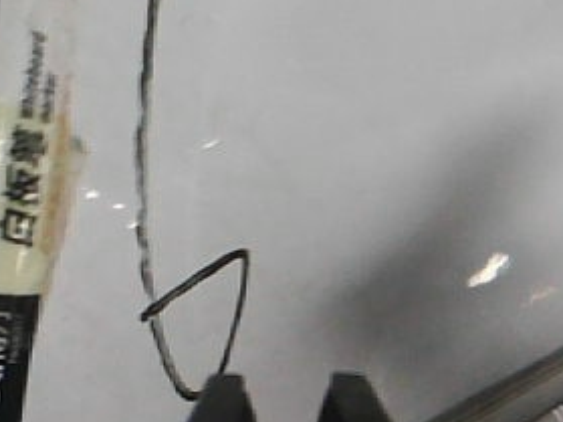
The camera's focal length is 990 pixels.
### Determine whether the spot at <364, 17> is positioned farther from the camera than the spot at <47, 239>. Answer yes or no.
yes

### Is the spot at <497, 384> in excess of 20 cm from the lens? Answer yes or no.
yes

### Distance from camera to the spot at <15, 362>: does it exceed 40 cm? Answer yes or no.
no

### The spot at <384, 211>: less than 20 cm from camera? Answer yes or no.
no

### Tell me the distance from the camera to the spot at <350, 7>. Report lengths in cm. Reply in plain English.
It's about 26.7 cm away.

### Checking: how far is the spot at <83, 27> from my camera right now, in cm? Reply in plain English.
I'd estimate 21.1 cm.

